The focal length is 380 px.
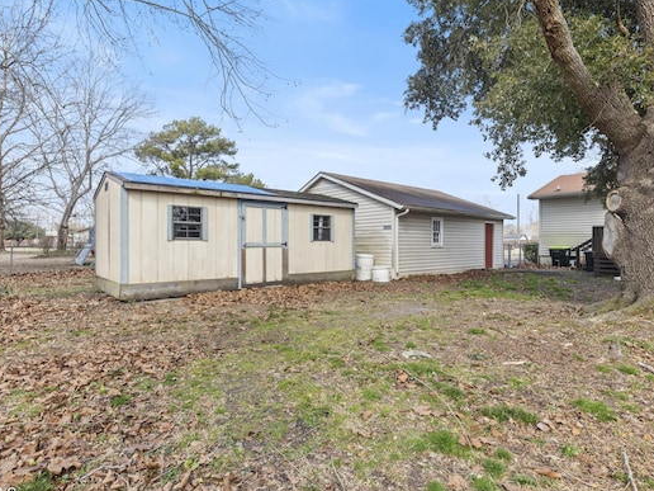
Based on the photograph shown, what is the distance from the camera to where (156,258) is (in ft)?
27.7

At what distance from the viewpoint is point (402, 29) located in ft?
38.3

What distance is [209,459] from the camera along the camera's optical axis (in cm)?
261

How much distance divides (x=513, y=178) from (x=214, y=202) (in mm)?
8426

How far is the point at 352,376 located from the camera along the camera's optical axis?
403 cm

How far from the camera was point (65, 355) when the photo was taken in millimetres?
4513

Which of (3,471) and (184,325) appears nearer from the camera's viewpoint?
(3,471)

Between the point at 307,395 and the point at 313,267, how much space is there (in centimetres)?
799

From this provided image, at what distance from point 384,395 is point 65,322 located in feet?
18.3

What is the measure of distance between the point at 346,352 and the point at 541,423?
2207 mm

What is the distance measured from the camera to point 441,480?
2.47 metres

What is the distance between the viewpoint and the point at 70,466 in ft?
8.09

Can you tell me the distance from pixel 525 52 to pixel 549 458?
748 cm

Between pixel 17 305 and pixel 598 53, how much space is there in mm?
11658

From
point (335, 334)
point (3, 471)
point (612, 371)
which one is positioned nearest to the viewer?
point (3, 471)

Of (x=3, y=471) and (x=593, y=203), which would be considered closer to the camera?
(x=3, y=471)

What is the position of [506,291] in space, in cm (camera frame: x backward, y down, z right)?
(-1024, 119, 465)

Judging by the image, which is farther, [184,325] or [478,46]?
[478,46]

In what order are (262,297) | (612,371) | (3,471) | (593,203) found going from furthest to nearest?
(593,203) > (262,297) > (612,371) > (3,471)

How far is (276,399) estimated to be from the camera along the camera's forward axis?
353 cm

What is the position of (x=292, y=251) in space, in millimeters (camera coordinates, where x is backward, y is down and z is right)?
(-11047, 187, -1025)

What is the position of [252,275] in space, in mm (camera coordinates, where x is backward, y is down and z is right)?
(-10158, 816, -1996)

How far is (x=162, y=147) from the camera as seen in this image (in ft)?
93.6
